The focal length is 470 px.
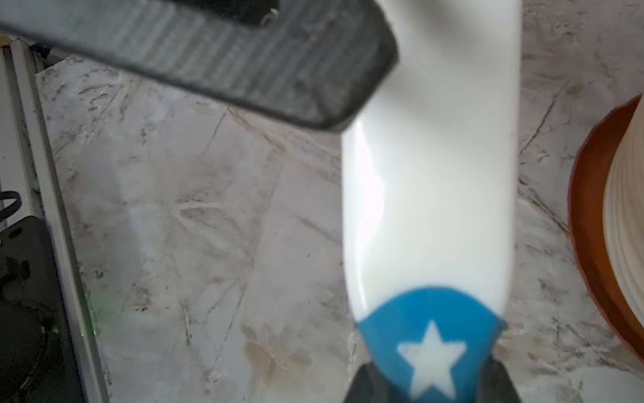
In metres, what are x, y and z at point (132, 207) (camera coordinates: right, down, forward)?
(-0.150, 0.000, 0.442)

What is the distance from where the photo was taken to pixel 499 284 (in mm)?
84

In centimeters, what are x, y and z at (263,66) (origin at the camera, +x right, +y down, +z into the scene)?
(-0.7, -1.5, 5.8)

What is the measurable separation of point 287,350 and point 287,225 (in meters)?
0.085

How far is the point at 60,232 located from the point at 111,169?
57mm

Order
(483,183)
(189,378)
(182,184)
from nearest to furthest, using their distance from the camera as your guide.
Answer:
(483,183) < (189,378) < (182,184)

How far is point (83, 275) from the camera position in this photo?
43.2cm

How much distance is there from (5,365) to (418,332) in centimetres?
37.0

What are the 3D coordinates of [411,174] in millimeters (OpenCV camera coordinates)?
(16, -5, 83)

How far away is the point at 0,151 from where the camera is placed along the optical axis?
0.506 m

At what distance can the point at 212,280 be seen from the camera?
1.300 feet

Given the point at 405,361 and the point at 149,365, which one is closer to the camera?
the point at 405,361

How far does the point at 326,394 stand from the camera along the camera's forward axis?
0.340m

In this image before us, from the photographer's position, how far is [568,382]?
0.292 m

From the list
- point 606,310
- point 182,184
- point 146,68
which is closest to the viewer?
point 146,68

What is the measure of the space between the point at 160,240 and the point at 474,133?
376 mm

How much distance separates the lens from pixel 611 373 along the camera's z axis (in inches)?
11.21

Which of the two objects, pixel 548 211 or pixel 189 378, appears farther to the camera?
pixel 189 378

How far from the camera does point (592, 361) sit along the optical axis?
0.291m

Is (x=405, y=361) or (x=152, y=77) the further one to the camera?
(x=405, y=361)

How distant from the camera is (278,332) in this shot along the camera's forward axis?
0.365m

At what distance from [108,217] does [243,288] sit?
140 mm

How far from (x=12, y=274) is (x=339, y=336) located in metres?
0.259
